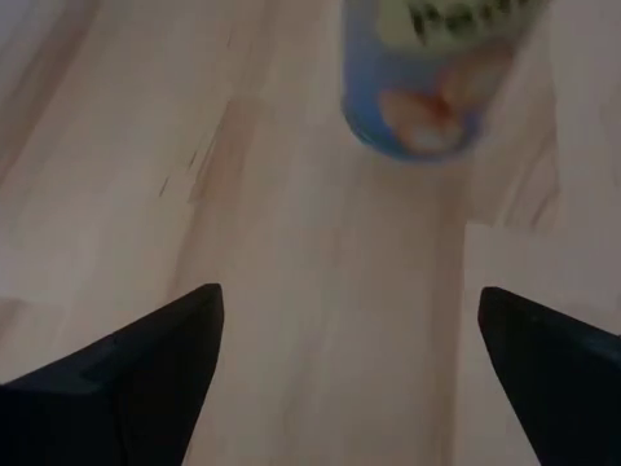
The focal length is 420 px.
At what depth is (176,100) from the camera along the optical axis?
25.2cm

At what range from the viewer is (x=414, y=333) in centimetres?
18.8

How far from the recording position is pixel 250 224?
0.708 feet

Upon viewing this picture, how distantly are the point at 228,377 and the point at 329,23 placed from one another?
0.220m

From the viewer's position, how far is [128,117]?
24.9 centimetres

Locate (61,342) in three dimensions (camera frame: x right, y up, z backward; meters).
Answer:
(-0.117, -0.052, -0.199)

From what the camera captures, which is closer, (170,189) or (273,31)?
(170,189)

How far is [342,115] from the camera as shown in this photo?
0.784 feet

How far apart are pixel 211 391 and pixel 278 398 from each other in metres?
0.030

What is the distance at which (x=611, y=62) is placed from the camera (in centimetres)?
24.1

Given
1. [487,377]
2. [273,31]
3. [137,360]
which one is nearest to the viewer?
[137,360]

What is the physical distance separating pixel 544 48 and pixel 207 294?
25.7cm

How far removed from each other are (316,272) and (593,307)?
0.129 metres

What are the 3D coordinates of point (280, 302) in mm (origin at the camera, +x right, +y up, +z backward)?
(-14, -33, -199)

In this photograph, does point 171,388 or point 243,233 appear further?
point 243,233

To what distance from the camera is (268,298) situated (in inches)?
7.85

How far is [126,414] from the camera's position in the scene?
63 mm

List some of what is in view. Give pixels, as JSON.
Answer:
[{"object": "blue label", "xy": [431, 78]}]
